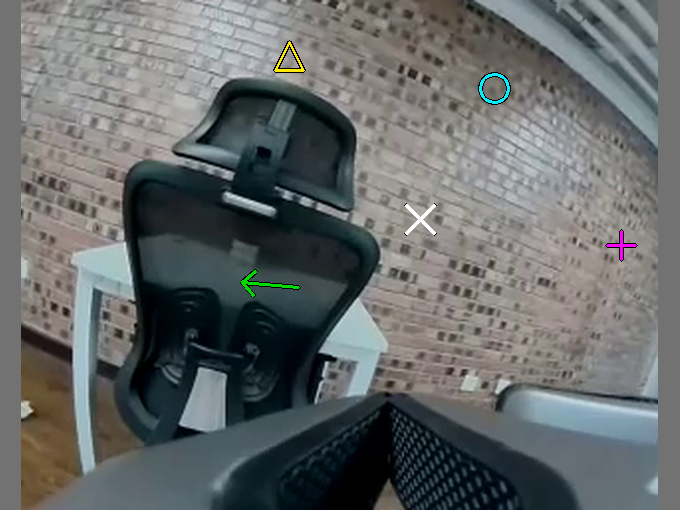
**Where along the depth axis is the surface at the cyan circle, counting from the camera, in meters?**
1.26

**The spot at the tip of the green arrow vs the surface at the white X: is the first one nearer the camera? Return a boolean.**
True

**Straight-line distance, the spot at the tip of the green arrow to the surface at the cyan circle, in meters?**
1.47

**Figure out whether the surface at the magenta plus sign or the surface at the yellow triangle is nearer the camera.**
surface at the yellow triangle

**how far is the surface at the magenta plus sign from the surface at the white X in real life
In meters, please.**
1.55

